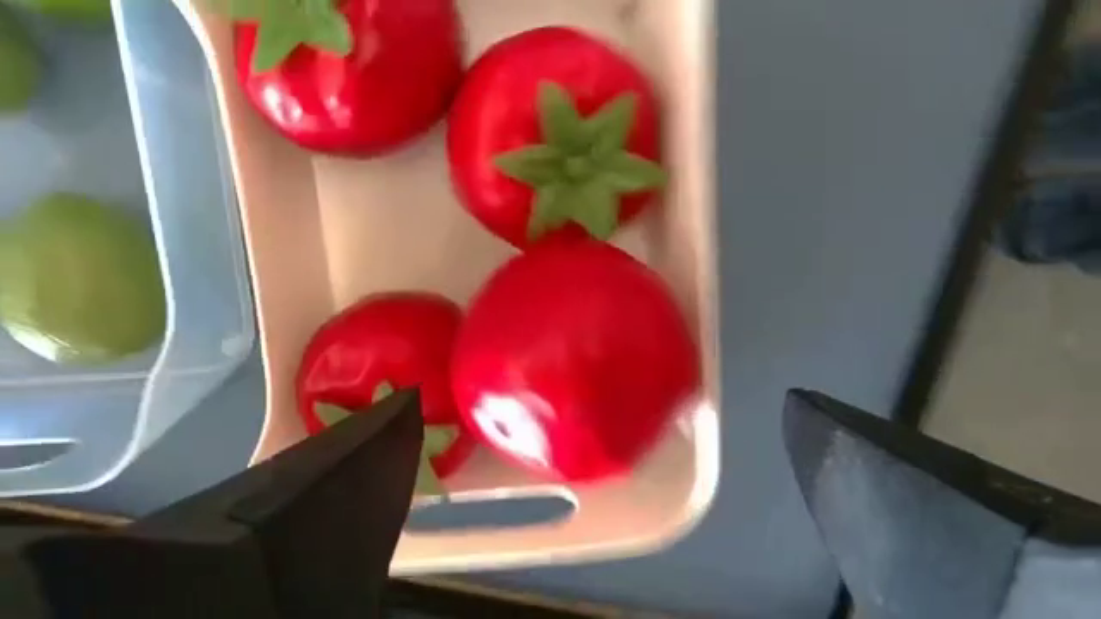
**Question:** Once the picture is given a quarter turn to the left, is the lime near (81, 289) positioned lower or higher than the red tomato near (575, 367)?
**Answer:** Lower.

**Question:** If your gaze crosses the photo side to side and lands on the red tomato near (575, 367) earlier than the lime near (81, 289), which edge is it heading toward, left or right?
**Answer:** Left.

